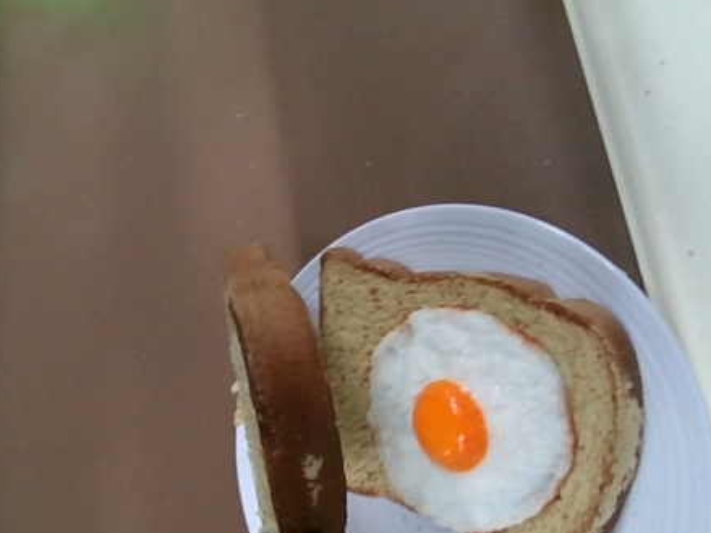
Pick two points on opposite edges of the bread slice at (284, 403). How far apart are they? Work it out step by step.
Actual span ~ 6.8 cm
Edges: (253, 244), (310, 532)
Span in pixels = sqrt((310 - 253)**2 + (532 - 244)**2) = 294 px
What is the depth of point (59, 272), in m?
0.506
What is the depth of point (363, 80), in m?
0.338
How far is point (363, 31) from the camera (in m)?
0.340
